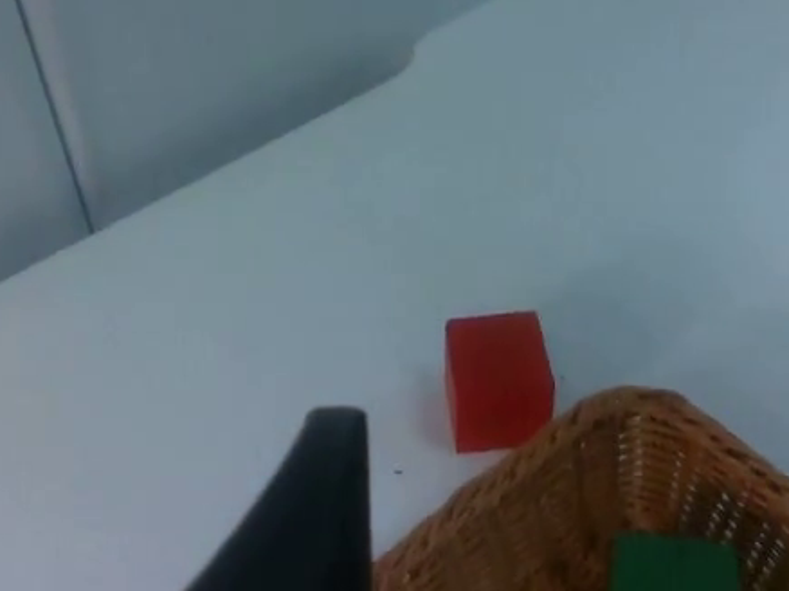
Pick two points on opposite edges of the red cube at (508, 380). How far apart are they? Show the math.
Physical size ≈ 5.0 cm
Edge pixels: (448, 387), (552, 376)
Size in pixels = √((552 − 448)² + (387 − 376)²) = 105 px
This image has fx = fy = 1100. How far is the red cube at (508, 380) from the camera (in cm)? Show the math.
Depth = focal length × physical size ÷ size in pixels = 1100 × 5.0 ÷ 105 = 52.4 cm
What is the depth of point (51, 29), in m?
0.64
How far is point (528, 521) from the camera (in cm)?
48.6
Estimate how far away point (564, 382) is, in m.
0.60
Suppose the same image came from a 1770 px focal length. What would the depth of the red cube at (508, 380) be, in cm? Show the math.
Depth = focal length × physical size ÷ size in pixels = 1770 × 5.0 ÷ 105 = 84.3 cm
